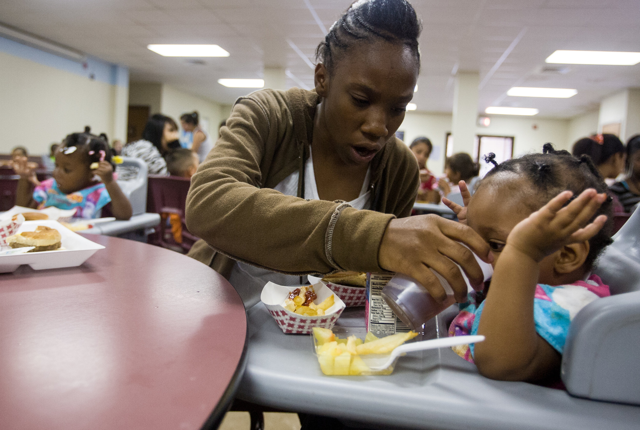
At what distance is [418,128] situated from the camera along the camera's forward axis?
13.7 metres

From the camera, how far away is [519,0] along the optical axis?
182 inches

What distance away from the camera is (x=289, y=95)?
1.26 meters

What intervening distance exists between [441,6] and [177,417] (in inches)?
212

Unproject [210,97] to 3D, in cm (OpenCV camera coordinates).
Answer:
(-336, -359, 1305)

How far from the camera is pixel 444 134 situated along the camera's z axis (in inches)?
543

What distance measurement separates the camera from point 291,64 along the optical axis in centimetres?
821

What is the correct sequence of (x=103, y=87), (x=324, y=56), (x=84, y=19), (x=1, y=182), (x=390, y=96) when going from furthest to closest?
(x=103, y=87), (x=84, y=19), (x=1, y=182), (x=324, y=56), (x=390, y=96)

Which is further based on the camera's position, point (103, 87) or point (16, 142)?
point (103, 87)

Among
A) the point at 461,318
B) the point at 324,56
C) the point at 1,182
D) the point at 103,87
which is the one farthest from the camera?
the point at 103,87

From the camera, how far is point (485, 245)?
1.88 feet

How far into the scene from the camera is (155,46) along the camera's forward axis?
7.50 metres

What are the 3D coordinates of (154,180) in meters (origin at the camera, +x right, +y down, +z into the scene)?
(-1.21, -0.25, 3.12)

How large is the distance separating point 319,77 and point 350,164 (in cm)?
26

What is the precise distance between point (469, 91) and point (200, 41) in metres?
4.86

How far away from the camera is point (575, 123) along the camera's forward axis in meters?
12.9

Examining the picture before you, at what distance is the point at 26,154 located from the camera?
21.2ft

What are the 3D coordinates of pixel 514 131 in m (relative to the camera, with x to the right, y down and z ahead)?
(6.20, -2.66, 13.60)

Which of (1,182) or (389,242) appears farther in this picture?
(1,182)

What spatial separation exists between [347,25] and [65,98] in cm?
879

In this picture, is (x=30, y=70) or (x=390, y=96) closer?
(x=390, y=96)

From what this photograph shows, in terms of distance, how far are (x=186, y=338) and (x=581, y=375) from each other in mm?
491

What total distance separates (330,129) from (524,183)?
53 centimetres
